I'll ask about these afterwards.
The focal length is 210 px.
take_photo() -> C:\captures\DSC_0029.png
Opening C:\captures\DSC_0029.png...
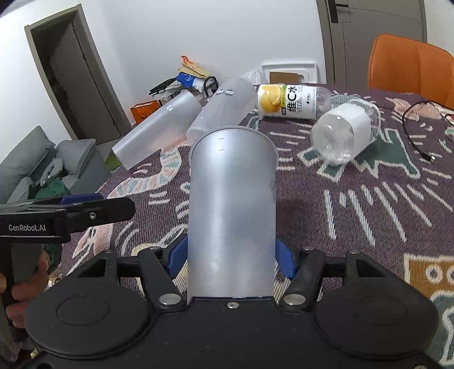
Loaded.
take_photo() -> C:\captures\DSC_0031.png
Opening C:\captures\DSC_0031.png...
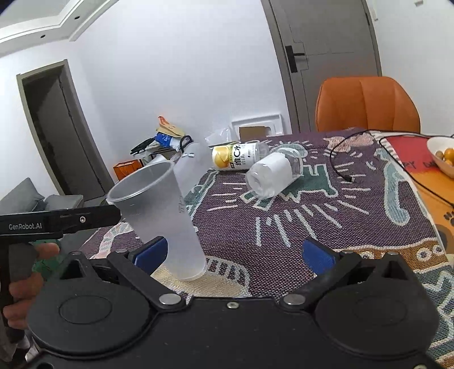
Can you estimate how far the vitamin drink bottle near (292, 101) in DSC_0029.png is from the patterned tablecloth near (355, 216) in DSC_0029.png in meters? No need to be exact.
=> 0.21 m
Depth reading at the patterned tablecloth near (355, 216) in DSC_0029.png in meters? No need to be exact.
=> 0.19 m
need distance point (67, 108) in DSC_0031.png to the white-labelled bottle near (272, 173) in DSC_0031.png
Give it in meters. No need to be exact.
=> 3.01 m
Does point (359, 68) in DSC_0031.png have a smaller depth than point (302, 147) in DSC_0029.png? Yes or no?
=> no
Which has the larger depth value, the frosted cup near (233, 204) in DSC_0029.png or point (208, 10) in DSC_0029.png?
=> point (208, 10) in DSC_0029.png
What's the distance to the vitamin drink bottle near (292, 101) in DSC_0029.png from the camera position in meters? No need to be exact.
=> 0.31 m
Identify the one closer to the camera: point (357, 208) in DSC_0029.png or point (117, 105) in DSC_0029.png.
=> point (357, 208) in DSC_0029.png
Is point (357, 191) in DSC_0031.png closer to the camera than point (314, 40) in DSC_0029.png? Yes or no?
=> yes
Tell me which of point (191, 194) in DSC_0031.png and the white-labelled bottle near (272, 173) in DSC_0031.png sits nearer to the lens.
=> the white-labelled bottle near (272, 173) in DSC_0031.png
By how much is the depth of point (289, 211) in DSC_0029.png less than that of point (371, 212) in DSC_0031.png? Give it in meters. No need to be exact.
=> 0.05 m
